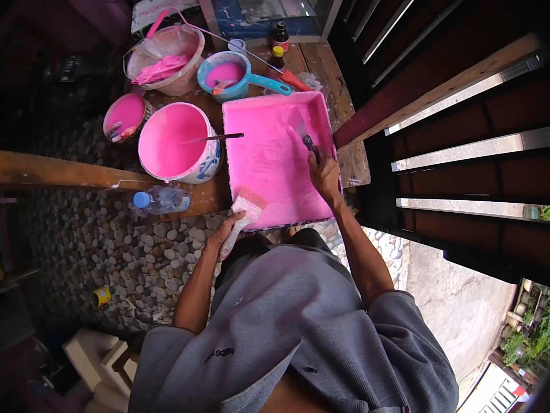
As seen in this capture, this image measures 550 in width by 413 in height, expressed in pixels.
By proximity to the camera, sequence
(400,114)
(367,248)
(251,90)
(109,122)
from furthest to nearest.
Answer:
(251,90), (109,122), (367,248), (400,114)

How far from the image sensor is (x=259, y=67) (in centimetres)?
58.6

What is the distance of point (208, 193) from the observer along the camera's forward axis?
1.959ft

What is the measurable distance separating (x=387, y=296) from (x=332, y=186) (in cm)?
25.3

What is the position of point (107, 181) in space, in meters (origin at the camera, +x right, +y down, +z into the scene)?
(-0.352, -0.055, 0.341)

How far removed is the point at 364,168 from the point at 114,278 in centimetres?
188.2

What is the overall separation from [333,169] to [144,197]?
40.1 cm

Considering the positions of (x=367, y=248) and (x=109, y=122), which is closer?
(x=367, y=248)

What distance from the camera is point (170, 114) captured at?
0.453 metres

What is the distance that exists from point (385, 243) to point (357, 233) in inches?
51.11

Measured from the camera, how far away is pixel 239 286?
0.345 meters

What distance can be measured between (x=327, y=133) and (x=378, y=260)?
1.133 feet

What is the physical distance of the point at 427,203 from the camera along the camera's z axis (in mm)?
1542

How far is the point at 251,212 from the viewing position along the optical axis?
519 mm

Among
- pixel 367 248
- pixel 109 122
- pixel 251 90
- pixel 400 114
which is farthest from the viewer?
pixel 251 90

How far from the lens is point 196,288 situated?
15.42 inches

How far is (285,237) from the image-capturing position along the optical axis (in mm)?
1318

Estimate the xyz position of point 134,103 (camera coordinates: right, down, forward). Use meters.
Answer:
(-0.375, -0.283, 0.432)

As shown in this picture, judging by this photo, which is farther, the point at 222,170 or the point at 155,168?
the point at 222,170

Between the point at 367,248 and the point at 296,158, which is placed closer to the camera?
the point at 367,248

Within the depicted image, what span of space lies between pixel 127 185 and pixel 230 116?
0.328m

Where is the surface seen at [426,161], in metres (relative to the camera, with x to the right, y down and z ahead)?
(1.341, -0.396, 1.483)

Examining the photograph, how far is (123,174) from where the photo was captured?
0.400 metres
